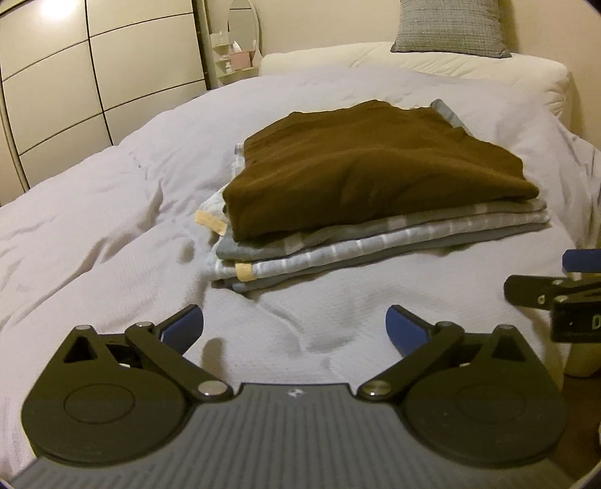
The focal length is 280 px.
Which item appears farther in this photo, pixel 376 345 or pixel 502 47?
pixel 502 47

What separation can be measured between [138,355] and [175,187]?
380 millimetres

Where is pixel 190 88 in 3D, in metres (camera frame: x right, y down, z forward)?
(-0.857, -1.227, 1.875)

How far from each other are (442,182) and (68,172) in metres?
1.15

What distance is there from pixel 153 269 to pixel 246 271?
103 mm

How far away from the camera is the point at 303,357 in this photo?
0.16 m

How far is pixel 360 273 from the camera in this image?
0.21 meters

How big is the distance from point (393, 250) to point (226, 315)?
13.9 cm

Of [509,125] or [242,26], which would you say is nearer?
[509,125]

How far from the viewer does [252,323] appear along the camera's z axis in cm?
19.4

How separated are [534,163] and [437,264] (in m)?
0.31

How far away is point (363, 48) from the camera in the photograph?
971 millimetres

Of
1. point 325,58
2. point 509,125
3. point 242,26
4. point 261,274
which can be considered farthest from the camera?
point 242,26

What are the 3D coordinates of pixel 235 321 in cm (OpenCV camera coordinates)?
(-4.5, 5.5, 19.6)

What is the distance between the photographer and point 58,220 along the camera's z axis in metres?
0.38

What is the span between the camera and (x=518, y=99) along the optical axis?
1.456 feet

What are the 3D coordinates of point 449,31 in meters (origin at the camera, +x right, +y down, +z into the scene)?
(0.528, -0.750, 0.674)

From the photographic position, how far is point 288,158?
0.28 metres

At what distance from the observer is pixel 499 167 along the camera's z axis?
0.26 meters

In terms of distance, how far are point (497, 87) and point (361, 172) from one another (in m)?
0.70

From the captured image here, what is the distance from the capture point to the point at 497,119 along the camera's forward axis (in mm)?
371

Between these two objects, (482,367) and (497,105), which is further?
(497,105)

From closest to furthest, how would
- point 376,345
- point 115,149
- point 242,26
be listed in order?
point 376,345 < point 115,149 < point 242,26
